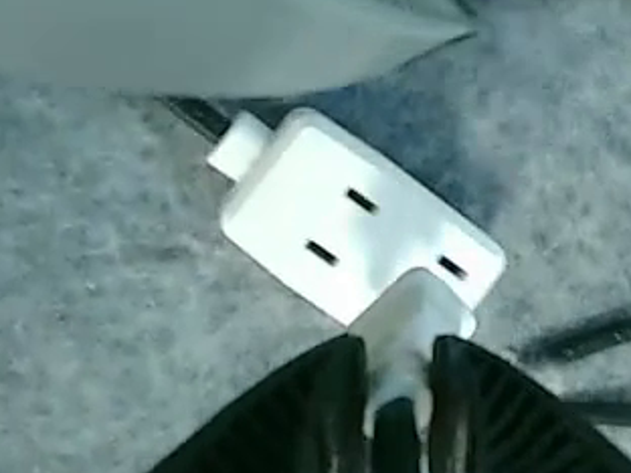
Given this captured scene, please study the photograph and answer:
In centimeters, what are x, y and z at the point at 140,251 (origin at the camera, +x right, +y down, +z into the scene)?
(-3.3, 0.3, 18.6)

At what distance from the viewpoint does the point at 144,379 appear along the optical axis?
192 millimetres

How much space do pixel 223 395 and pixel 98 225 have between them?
43 mm

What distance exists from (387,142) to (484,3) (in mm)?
36

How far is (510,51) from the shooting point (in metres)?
0.188

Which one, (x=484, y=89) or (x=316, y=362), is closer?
(x=316, y=362)

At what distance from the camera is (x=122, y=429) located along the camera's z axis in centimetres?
19.4

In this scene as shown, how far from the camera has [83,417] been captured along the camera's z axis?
19.2 cm

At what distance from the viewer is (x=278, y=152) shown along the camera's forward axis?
0.171 metres

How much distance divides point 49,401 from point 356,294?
63 mm

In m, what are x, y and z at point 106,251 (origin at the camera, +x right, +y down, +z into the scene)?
(-0.040, 0.003, 0.186)

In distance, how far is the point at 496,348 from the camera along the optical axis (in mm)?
203

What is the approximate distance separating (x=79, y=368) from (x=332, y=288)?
0.052 metres

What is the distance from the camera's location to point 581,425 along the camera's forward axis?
105 millimetres

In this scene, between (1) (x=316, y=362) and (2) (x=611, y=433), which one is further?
(2) (x=611, y=433)

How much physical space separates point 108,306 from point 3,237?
0.075ft

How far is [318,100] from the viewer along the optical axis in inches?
7.29

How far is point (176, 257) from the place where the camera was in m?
0.188

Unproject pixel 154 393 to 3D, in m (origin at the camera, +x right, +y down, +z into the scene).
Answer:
(-0.031, 0.031, 0.193)

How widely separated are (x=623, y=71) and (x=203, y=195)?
9.4 cm
